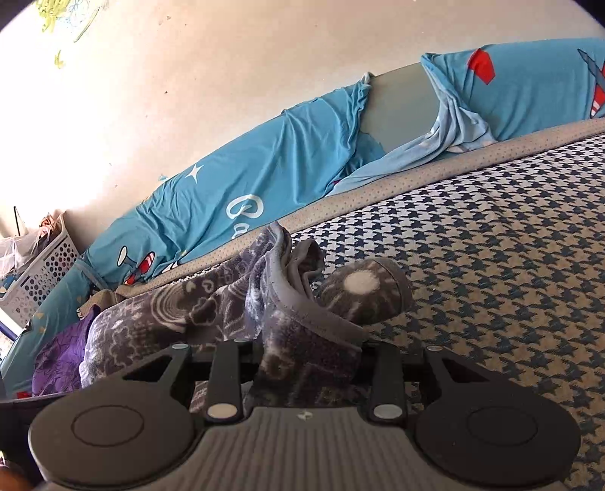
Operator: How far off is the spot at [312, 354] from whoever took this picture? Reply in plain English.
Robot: The distance from the camera to the spot at [312, 354] is 9.2 cm.
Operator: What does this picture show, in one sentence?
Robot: A black gripper is in front of a bunched-up patterned grey cloth on a patterned surface, with blue printed fabric along a wall behind it.
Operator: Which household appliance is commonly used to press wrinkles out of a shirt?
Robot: An iron
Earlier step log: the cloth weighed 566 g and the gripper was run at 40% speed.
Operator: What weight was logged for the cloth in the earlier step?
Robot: 566 g
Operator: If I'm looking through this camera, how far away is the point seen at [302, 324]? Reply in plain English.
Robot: From the viewpoint of this photo, the point seen at [302, 324] is 9.3 cm away.
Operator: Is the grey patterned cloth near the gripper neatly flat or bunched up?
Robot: It is bunched up.
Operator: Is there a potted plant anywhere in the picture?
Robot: No, there is no potted plant in view.
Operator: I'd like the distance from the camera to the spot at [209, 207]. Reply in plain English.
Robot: The z-distance from the camera to the spot at [209, 207] is 51.2 cm.
